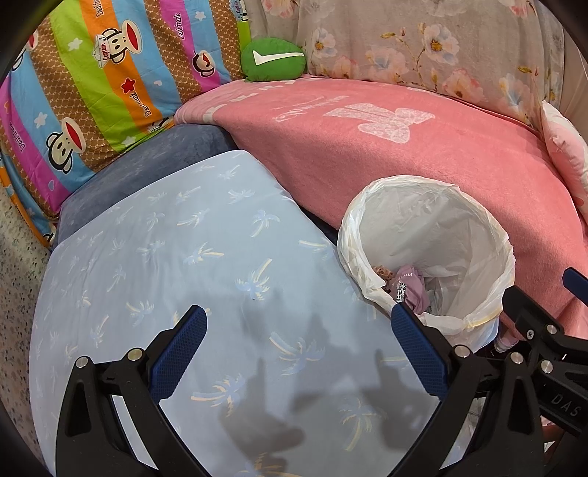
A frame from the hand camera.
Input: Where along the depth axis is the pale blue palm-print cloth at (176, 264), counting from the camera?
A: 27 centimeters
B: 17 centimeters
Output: A
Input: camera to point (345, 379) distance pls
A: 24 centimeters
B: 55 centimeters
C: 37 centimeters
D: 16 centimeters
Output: D
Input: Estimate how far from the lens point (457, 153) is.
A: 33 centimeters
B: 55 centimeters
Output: A
